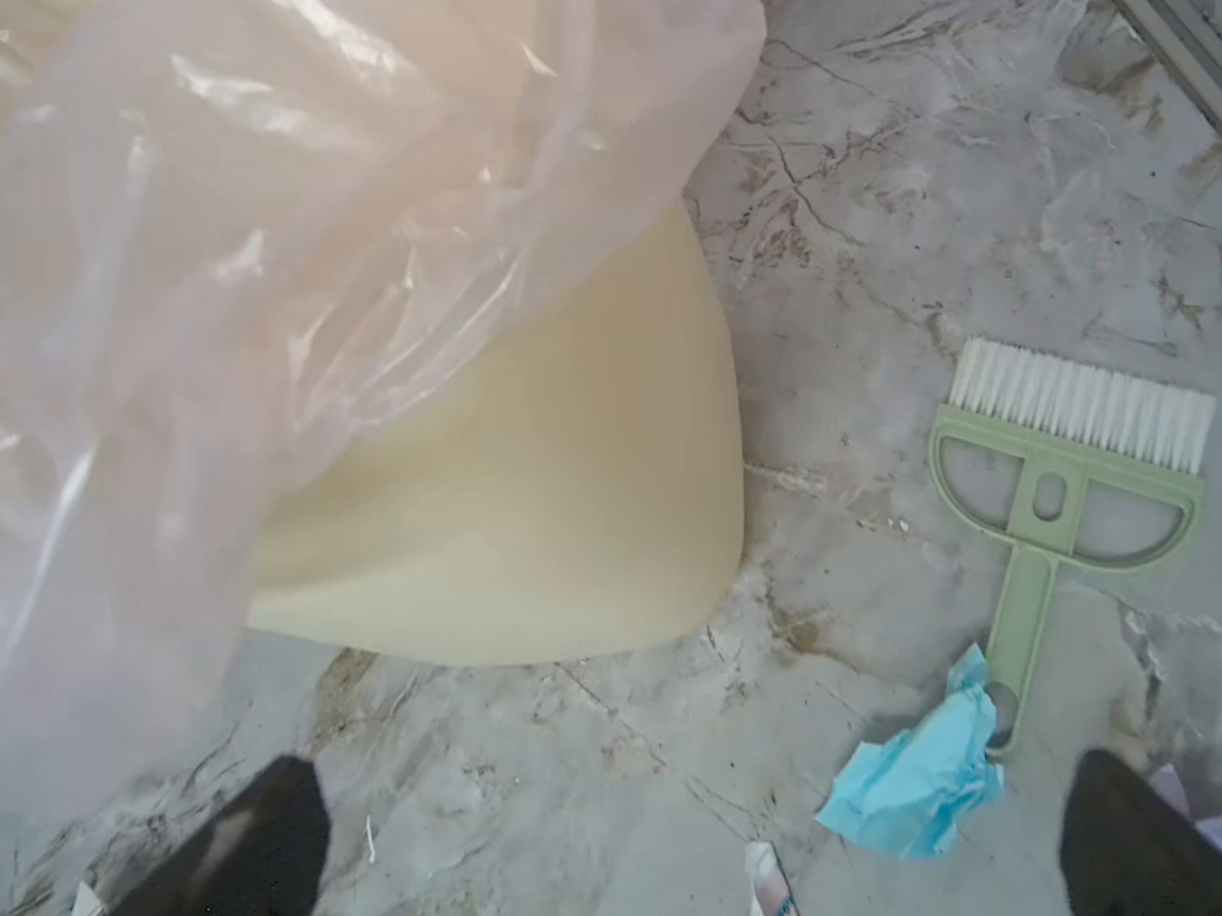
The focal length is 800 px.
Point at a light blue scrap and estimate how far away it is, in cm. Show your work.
Position in the image: (912, 784)
Edge pixels: (854, 842), (996, 716)
Apparent size = √((996 - 854)² + (842 - 716)²) = 190 px
True size ≈ 7.1 cm
Depth = focal length · true size / apparent size = 800 · 7.1 / 190 = 29.9 cm
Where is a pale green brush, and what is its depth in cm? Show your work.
Position in the image: (1092, 425)
Edge pixels: (995, 755), (1092, 366)
Apparent size = √((1092 - 995)² + (755 - 366)²) = 401 px
True size ≈ 16.2 cm
Depth = focal length · true size / apparent size = 800 · 16.2 / 401 = 32.3 cm
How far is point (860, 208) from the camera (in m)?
0.440
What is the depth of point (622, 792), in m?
0.341
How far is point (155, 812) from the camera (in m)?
0.397
